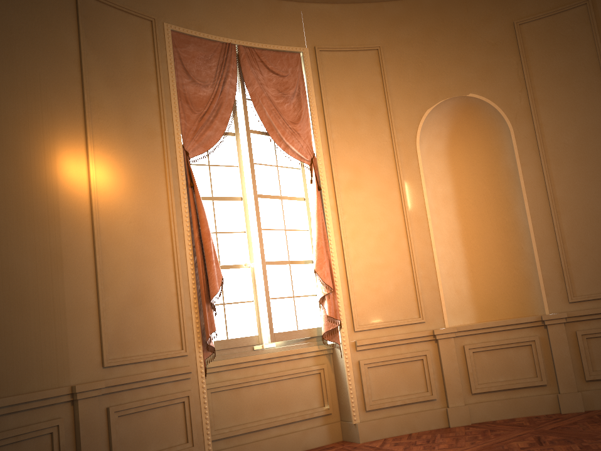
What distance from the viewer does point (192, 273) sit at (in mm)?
4460

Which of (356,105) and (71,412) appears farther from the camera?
(356,105)

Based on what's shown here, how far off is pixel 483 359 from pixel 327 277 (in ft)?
5.49

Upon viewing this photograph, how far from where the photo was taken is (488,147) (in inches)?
227

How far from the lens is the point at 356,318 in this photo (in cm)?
506

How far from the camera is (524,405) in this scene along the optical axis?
4.95m

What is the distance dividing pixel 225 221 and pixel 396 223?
163 cm

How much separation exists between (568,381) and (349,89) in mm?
3433

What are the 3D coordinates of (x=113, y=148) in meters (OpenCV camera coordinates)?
(-1.39, -0.57, 4.23)

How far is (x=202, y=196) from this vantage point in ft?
16.3

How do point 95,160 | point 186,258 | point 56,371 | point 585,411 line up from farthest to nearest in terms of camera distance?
point 585,411, point 186,258, point 95,160, point 56,371

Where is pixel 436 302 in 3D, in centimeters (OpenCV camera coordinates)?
(129, 73, 521)

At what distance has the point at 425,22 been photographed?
5747 mm

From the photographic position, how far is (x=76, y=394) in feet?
11.5

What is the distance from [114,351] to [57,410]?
21.4 inches

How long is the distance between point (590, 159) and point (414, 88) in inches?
71.2

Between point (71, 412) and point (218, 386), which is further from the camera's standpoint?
point (218, 386)

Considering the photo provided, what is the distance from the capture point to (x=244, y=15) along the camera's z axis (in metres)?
5.37

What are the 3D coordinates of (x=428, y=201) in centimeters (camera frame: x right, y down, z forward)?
(128, -24, 556)

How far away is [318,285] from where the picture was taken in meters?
5.05

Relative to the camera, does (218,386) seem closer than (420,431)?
Yes

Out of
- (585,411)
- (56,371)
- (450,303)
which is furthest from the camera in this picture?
(450,303)

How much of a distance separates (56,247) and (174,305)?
3.26ft
